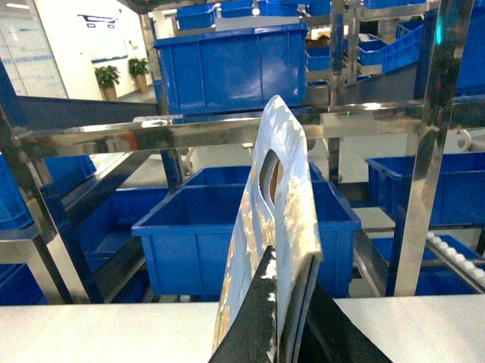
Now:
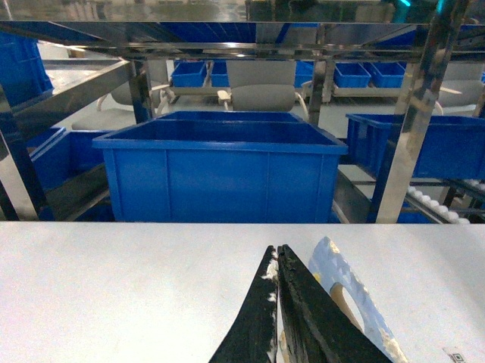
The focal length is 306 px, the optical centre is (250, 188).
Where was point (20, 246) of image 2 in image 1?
[76, 331]
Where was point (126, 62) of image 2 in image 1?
hidden
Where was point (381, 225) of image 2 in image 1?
[399, 298]
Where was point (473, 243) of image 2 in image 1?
out of view
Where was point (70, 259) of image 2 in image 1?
[118, 344]
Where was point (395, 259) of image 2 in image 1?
[413, 338]
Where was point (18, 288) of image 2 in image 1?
out of view
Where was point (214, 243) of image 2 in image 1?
hidden
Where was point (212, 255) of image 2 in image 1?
hidden
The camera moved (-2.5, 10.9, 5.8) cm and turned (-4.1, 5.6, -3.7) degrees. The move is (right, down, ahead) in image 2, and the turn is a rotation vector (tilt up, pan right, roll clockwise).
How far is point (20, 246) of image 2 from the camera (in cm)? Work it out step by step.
Match in image 1: (76, 331)
Lens distortion: small
Without the rotation = (76, 331) rotated by (4.1, -5.6, 3.7) degrees = (31, 301)
Parallax in y = 301 - 246 = 55 px
Pixels from centre = 301 - 188 = 113 px
Depth = (focal length × move down - pixels from centre × move ahead) / parallax = (306 × 10.9 - 113 × 5.8) / 55 = (3335.4 - 655.4) / 55 = 2680 / 55 = 48.7 cm
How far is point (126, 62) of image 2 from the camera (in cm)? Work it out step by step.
Match in image 1: hidden, so can't triangulate
Estimated depth ≈ 97.4 cm
